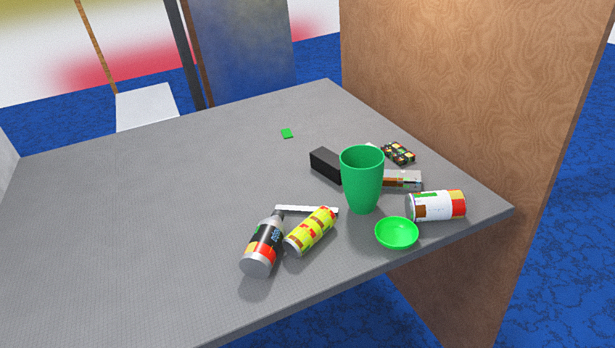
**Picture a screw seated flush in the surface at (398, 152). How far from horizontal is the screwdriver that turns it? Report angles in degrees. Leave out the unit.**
90

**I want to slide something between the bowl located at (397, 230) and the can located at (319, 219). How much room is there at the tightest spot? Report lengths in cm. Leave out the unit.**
8.9

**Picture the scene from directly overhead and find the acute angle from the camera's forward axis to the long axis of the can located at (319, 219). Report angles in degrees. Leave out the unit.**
44

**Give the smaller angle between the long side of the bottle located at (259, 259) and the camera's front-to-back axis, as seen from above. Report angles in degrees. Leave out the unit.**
18

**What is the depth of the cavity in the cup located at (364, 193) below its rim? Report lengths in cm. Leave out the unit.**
14.5

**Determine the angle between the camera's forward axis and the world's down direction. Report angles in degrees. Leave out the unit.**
54

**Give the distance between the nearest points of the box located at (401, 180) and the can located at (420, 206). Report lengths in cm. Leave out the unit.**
6.2

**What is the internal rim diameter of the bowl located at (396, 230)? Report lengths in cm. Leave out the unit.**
8.8

